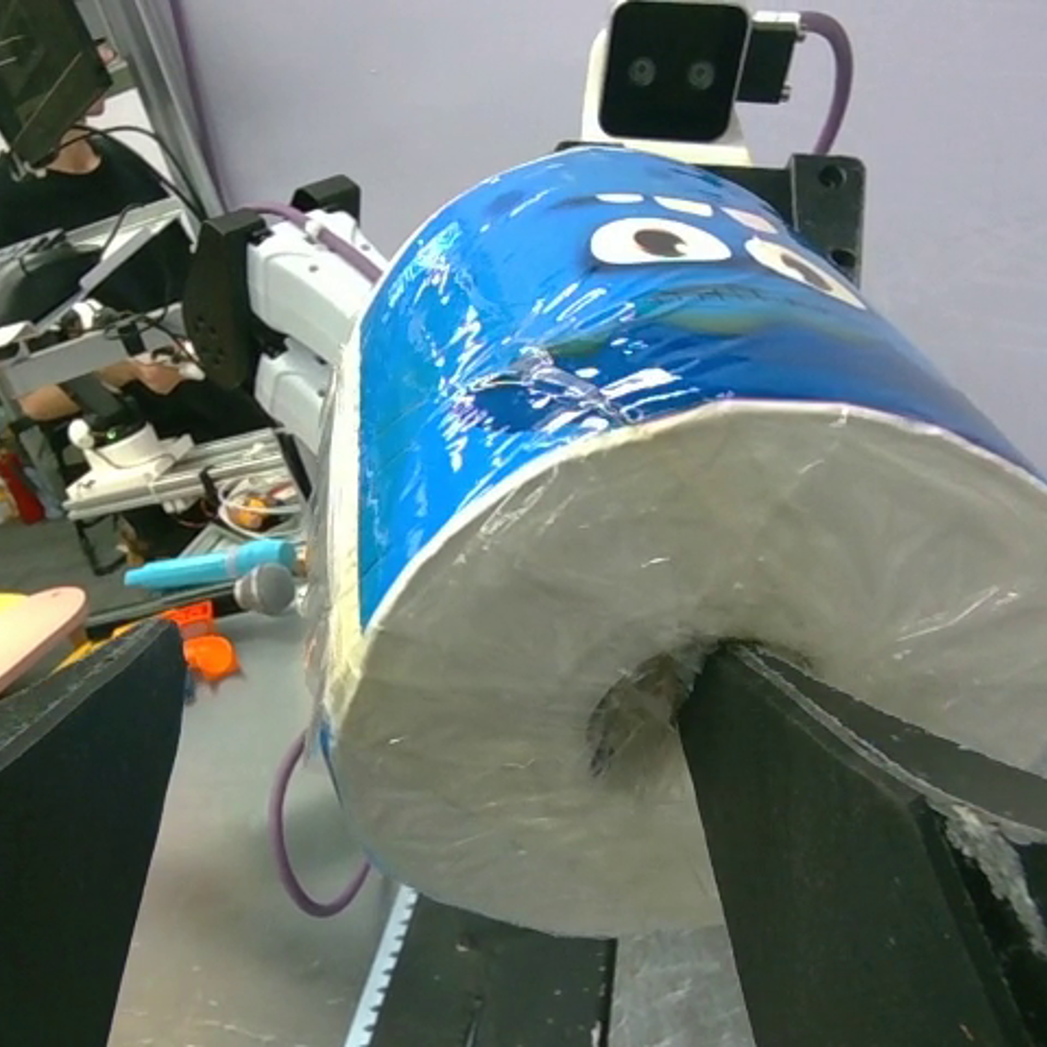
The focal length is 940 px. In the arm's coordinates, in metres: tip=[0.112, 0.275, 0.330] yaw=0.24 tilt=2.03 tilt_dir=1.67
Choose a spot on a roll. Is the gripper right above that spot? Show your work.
Roll: pixel (662, 463)
Spot straight below the gripper: (428, 634)
Offset right in the image ≈ 0.037 m
Offset up in the image ≈ -0.030 m, after correcting for the viewing angle (in raw pixels, the point is above the landing spot)
Image right, in the arm's axes = (cos(yaw), sin(yaw)) = (cos(0.24), sin(0.24)) = (0.971, 0.238)
Image up, in the arm's axes = (-sin(yaw), cos(yaw)) = (-0.238, 0.971)
Move = offset right · image right + offset up · image up = 0.037 · (0.971, 0.238) + (-0.030) · (-0.238, 0.971) = (0.043, -0.020) m
Target = tip + move = (0.112, 0.275) + (0.043, -0.020) = (0.155, 0.255) m
Distance to move = √(0.043² + (-0.020)²) = 0.047 m
Lined up (within 0.02 m)? 0.047 ≥ 0.02, so no
